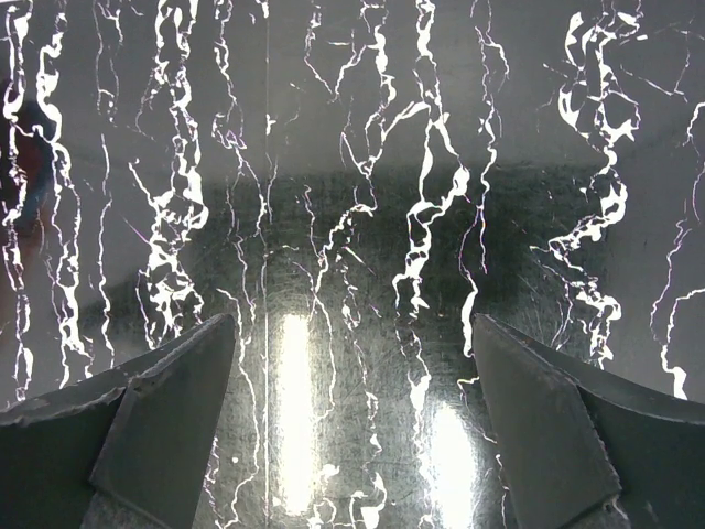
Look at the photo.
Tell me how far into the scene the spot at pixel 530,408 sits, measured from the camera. From where the picture was taken, the spot at pixel 530,408 is about 4.0 inches away.
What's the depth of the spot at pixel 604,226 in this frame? From where the picture was taken, the spot at pixel 604,226 is about 11.8 inches away.
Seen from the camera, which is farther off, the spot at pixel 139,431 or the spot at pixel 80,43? Between the spot at pixel 139,431 and the spot at pixel 80,43, the more distant from the lens is the spot at pixel 80,43.
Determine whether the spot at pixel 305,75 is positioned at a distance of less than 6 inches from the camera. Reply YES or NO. NO
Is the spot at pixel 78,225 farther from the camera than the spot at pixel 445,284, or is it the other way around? Between the spot at pixel 445,284 and the spot at pixel 78,225, the one that lies farther from the camera is the spot at pixel 78,225.
